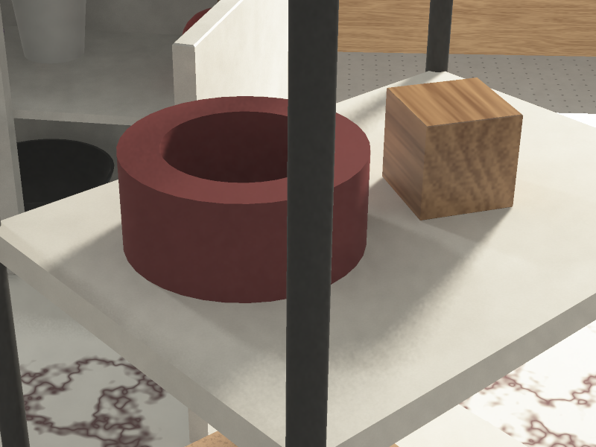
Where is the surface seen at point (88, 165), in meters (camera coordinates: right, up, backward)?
(-0.208, 0.057, -1.142)

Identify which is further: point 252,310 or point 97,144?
point 97,144

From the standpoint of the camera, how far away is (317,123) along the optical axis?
33.3 centimetres

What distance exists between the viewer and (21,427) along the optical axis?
604 millimetres

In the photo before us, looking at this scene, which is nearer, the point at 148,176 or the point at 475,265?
the point at 148,176

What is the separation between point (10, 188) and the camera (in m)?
0.96

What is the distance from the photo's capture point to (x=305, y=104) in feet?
1.08

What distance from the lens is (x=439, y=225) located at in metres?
0.56

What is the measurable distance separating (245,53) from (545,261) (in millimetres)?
305

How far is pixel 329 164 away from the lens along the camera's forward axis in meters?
0.34

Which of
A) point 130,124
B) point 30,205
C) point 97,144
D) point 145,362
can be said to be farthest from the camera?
point 97,144

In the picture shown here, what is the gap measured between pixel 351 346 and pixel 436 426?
0.36 metres

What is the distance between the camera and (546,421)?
83.7cm

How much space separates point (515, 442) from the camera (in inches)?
31.17

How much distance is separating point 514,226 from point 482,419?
293 mm

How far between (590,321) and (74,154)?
2.430 ft

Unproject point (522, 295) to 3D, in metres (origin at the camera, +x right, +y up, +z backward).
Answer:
(0.098, -0.031, -0.502)

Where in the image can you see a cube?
(451, 147)
